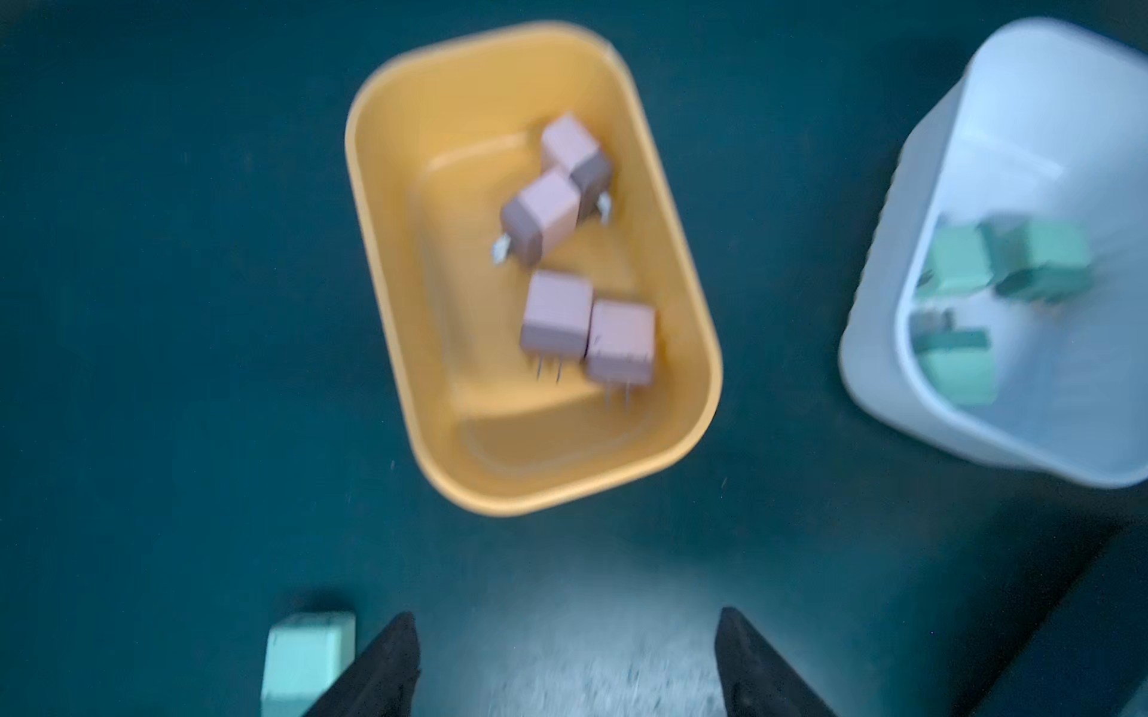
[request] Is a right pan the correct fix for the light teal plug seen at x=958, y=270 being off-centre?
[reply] yes
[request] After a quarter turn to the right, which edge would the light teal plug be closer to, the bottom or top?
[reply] bottom
